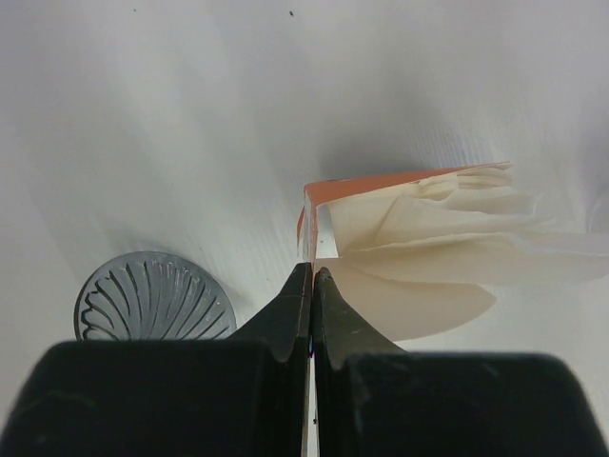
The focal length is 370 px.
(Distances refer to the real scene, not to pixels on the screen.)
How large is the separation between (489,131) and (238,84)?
0.194 m

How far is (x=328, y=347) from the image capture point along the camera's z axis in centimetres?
7.3

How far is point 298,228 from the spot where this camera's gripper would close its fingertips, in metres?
0.146

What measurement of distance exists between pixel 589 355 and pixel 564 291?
6.6cm

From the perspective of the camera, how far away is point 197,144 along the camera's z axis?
281mm

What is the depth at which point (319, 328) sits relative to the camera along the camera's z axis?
87mm

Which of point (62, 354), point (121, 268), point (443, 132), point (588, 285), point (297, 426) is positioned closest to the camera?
point (62, 354)

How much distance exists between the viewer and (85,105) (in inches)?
10.77

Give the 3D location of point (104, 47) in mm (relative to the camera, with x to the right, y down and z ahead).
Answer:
(-149, -132, 267)

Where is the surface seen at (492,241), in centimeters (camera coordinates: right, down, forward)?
(9.9, 0.7, 20.0)

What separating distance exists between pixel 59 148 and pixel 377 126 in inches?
9.51

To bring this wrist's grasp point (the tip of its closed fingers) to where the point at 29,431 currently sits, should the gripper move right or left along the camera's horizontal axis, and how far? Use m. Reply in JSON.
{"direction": "left", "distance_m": 0.023}

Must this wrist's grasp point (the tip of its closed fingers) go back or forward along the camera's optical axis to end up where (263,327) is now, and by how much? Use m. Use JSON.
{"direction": "back", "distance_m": 0.064}

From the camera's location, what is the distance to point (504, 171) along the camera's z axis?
290mm

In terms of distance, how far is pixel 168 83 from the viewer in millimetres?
272

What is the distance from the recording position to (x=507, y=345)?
1.044 feet

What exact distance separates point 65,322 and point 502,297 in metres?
0.366

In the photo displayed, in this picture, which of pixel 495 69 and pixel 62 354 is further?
pixel 495 69

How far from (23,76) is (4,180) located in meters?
0.079

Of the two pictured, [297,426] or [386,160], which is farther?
[386,160]

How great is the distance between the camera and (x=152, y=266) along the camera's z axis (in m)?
0.281

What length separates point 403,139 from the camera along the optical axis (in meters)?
0.284

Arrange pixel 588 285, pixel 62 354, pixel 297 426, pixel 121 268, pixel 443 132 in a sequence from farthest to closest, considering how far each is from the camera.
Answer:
pixel 588 285, pixel 443 132, pixel 121 268, pixel 297 426, pixel 62 354

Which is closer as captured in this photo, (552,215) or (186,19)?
(186,19)

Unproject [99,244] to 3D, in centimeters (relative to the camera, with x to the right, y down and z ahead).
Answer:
(-16.7, 1.2, 29.3)

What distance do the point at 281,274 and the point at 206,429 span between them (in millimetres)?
274

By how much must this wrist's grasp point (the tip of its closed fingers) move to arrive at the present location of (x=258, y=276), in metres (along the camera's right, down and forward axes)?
(-0.042, 0.019, 0.152)
